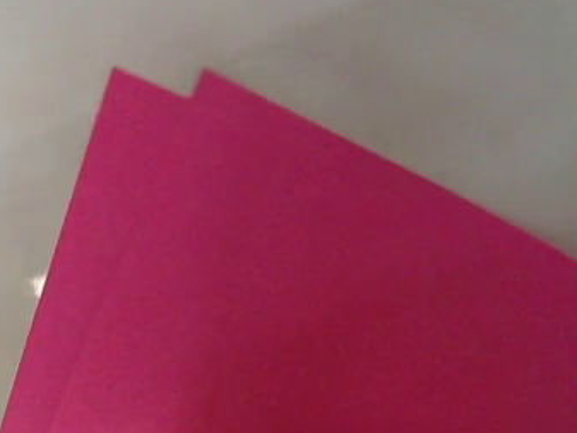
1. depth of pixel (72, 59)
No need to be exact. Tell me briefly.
From where the picture was taken, pixel (72, 59) is about 9 cm away.
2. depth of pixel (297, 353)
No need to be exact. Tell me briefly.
From where the picture was taken, pixel (297, 353) is about 9 cm away.
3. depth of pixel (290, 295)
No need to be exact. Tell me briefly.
From where the picture was taken, pixel (290, 295) is about 9 cm away.
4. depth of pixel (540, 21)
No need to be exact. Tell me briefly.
From where the picture was taken, pixel (540, 21) is about 8 cm away.
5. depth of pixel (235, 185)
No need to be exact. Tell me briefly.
From where the picture was taken, pixel (235, 185) is about 9 cm away.
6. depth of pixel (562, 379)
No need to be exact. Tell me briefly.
From where the picture was taken, pixel (562, 379) is about 8 cm away.
